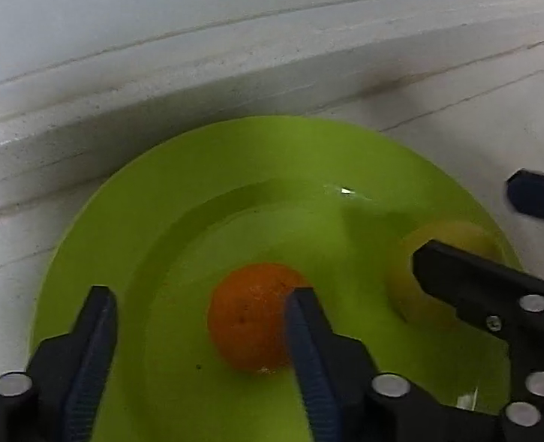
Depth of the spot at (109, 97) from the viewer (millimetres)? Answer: 184
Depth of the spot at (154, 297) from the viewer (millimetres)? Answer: 181
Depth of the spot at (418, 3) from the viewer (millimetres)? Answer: 253
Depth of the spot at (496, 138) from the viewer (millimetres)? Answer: 285
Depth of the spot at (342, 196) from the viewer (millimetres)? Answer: 222
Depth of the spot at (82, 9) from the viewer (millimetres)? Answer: 150
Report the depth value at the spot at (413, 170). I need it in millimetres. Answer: 228
